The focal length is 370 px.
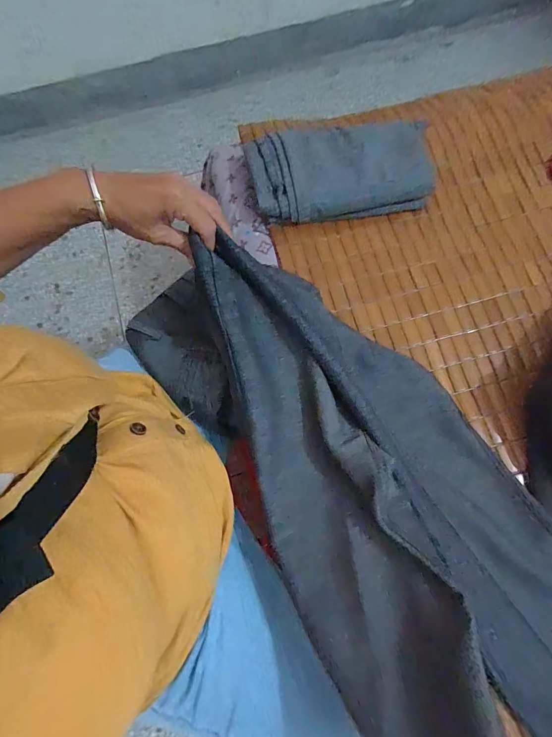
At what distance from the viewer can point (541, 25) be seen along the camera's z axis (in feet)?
4.798

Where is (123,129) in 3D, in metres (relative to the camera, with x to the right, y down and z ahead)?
(-0.548, -0.858, 1.321)

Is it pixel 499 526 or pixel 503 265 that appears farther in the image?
pixel 503 265

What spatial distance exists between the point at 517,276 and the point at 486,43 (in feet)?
5.071

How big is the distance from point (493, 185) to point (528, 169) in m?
0.072

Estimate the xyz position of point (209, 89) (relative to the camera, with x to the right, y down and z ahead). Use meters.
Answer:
(-0.228, -0.960, 1.265)

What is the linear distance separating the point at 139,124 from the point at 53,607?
1.536 metres

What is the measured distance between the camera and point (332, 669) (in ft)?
1.071

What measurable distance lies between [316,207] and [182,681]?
24.14 inches

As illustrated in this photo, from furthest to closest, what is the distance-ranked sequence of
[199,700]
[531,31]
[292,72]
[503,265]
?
[531,31] → [292,72] → [503,265] → [199,700]

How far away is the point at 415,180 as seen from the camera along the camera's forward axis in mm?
560

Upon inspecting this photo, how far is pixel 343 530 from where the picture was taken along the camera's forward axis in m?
0.362

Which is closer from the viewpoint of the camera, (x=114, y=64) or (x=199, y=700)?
(x=199, y=700)

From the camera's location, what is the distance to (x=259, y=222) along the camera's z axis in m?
0.585

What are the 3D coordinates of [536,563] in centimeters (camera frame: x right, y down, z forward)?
(31.8, 23.8, 44.9)

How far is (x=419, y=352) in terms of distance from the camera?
0.540m

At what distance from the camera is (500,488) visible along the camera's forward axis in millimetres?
473

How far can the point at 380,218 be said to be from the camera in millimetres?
594

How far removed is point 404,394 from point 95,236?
3.462 feet

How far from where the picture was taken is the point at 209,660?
35.7 centimetres

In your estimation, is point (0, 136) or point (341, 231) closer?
point (341, 231)

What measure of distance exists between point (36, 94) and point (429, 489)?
1.590 m

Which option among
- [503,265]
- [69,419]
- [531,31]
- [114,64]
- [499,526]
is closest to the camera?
[69,419]
